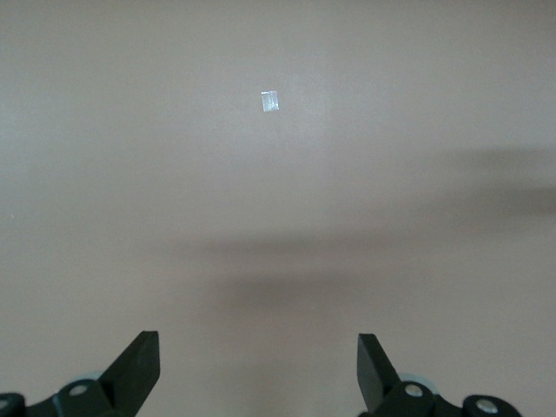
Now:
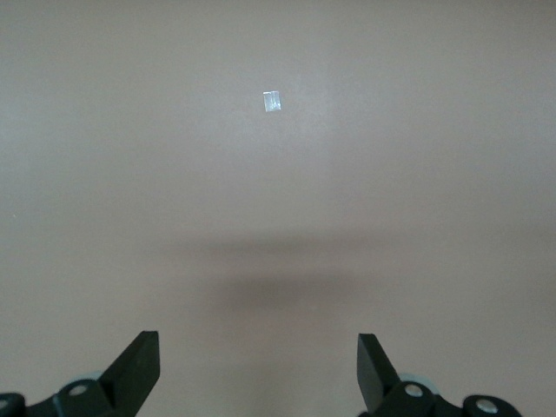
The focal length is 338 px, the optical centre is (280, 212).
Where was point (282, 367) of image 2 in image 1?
[282, 367]
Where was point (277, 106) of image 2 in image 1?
[275, 106]
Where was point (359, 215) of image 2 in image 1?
[357, 215]
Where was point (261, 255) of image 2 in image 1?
[259, 255]
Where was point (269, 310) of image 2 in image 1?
[268, 310]
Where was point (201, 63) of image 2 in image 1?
[200, 64]
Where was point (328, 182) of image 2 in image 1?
[327, 182]
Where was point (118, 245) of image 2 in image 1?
[117, 245]
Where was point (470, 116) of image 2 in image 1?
[468, 116]
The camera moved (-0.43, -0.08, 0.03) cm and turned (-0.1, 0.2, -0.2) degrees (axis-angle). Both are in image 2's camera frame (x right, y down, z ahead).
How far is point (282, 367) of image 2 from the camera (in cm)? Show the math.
Match in image 1: (282, 367)
Lens distortion: small
Without the rotation = (282, 367) rotated by (0.1, -0.2, 0.2) degrees = (280, 366)
Disparity in x = 280 − 282 = -2 px, too small to triangulate
Depth ≈ 60.0 cm
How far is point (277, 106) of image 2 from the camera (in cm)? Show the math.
Match in image 1: (275, 106)
Lens distortion: small
Without the rotation = (275, 106) rotated by (0.1, -0.2, 0.2) degrees = (274, 105)
Disparity in x = 274 − 277 = -3 px, too small to triangulate
Depth ≈ 52.8 cm
